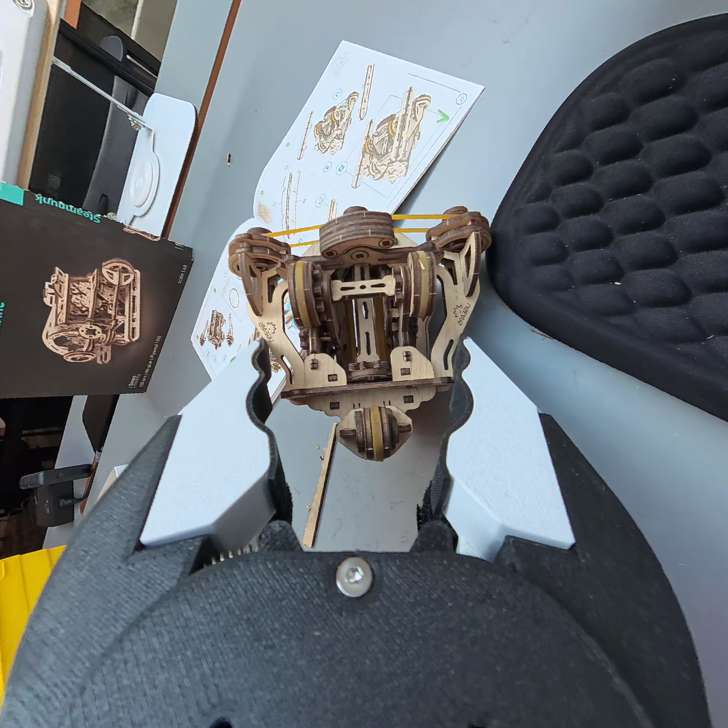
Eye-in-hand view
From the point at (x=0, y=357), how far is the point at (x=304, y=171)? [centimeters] 31.8 cm.
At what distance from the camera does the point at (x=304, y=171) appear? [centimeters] 23.8 cm.
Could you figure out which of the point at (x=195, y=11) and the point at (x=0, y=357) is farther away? The point at (x=195, y=11).
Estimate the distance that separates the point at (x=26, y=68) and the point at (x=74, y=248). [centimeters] 14.2 cm.
